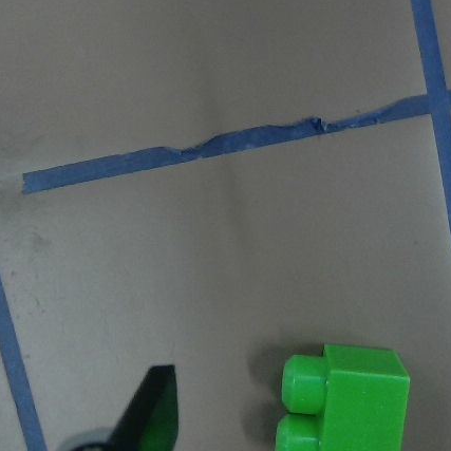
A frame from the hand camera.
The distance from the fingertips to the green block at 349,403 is 7.9 centimeters.
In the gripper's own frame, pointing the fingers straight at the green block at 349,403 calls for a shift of 1.7 centimeters to the right and 4.5 centimeters down.
